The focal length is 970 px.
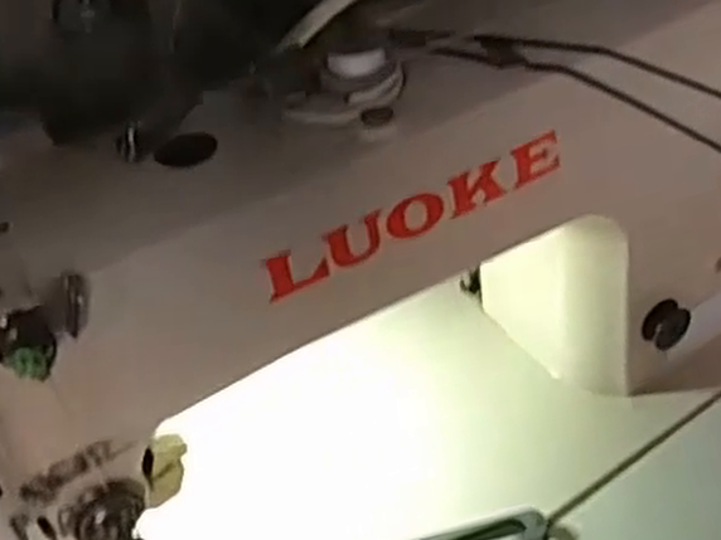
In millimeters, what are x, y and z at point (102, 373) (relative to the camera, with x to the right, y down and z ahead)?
(-80, 32, 327)

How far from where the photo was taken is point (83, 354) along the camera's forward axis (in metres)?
0.317

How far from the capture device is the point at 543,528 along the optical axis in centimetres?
46.0

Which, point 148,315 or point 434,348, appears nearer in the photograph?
point 148,315

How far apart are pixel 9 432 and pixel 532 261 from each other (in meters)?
0.281

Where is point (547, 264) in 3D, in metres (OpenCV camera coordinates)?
(0.099, -0.003, 0.501)

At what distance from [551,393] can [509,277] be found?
0.068 meters

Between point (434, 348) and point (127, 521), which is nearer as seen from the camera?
point (127, 521)

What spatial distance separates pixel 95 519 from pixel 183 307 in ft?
0.262

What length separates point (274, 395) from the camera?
21.19 inches

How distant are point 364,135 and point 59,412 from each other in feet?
0.441

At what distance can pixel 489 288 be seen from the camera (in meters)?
0.565

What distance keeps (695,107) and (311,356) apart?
0.248m

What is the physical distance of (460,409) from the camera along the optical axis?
52.8cm

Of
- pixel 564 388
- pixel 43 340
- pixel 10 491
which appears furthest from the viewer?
pixel 564 388

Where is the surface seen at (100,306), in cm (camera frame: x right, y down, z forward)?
(-7.9, 1.1, 31.6)

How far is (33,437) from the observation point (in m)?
0.326

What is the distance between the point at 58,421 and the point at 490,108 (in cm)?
18.1

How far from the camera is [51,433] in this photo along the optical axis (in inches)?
12.97

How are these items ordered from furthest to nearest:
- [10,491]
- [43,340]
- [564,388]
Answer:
[564,388] > [10,491] > [43,340]

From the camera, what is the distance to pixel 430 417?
0.528 m

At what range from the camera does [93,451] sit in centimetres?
34.7
